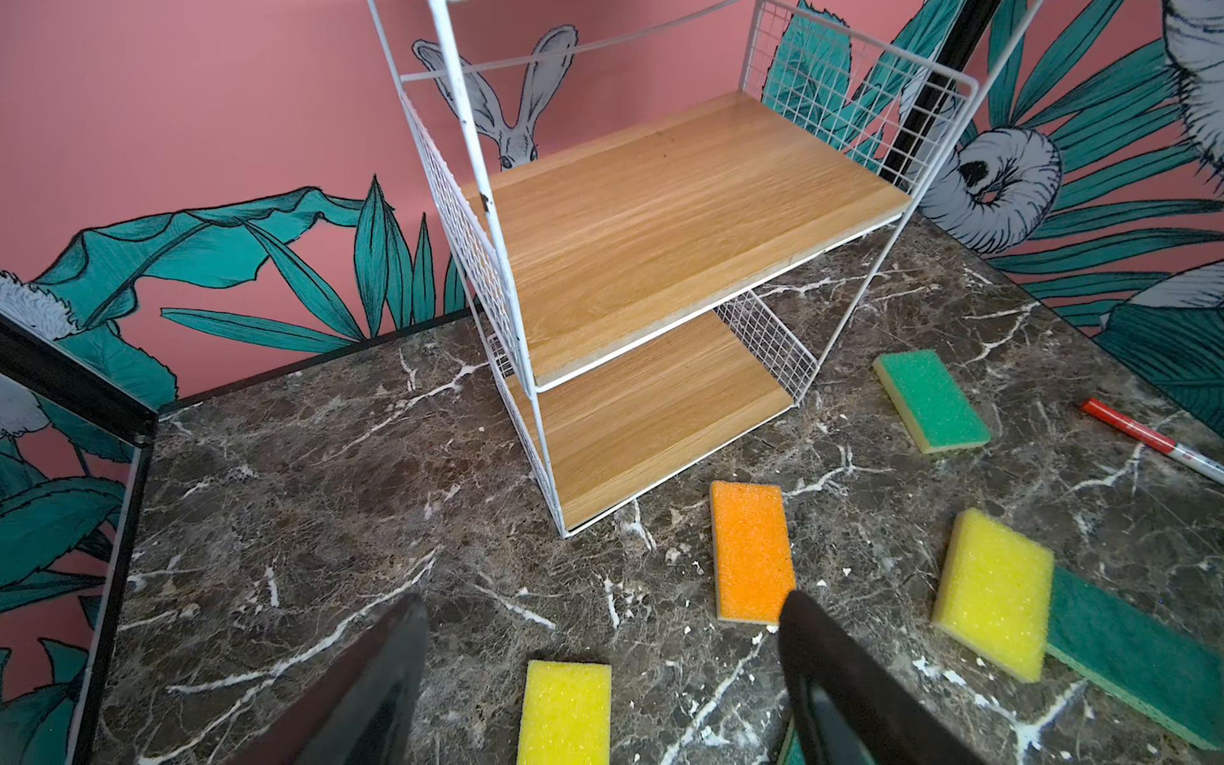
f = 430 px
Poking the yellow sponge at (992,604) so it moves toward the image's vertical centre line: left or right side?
right
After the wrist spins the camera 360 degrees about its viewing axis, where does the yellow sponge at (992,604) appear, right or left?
right
